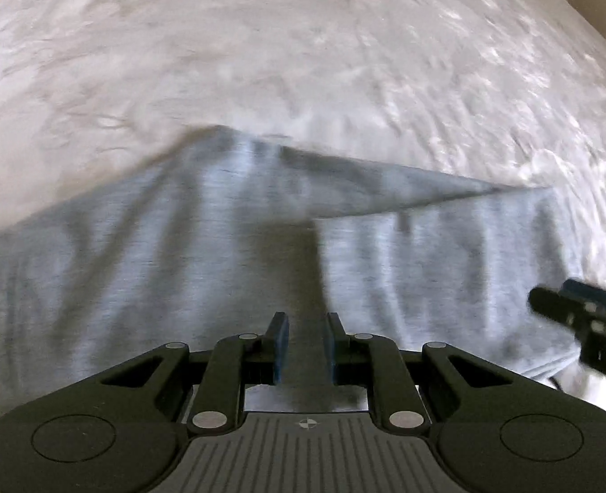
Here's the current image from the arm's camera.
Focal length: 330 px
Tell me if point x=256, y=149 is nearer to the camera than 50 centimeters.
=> yes
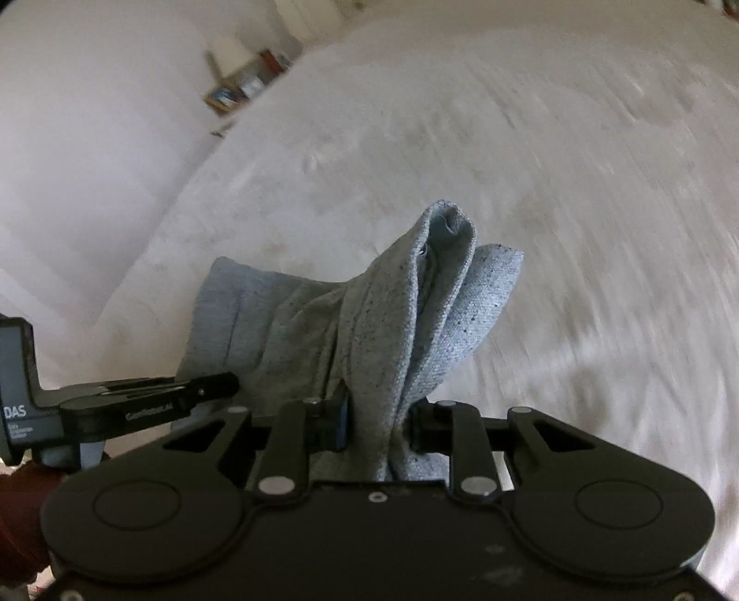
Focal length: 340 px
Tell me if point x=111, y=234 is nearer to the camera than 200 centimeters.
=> yes
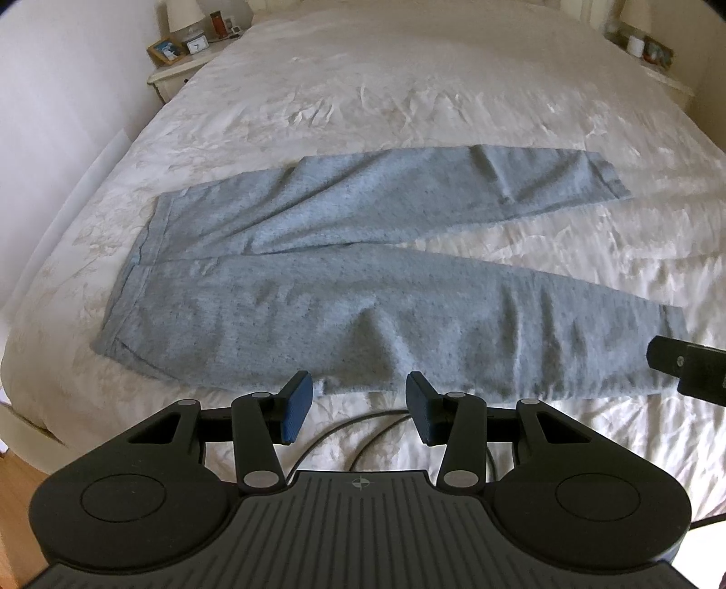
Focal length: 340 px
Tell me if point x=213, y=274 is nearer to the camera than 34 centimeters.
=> no
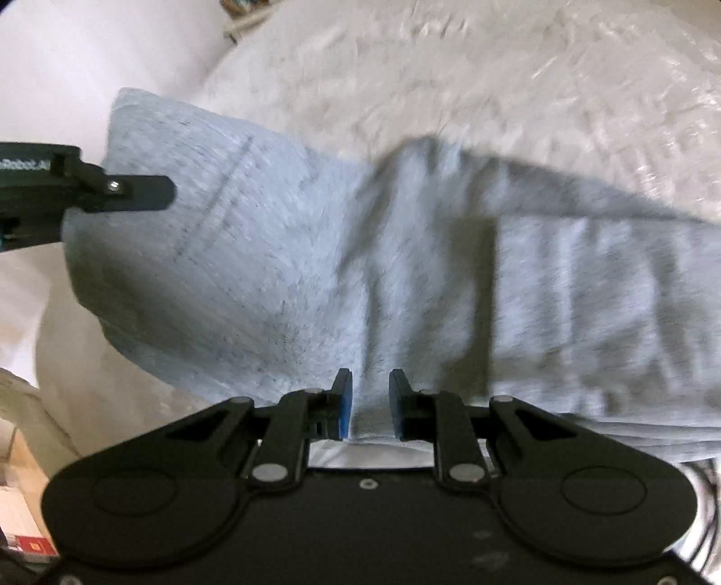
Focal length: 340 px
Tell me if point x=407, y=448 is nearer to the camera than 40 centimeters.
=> yes
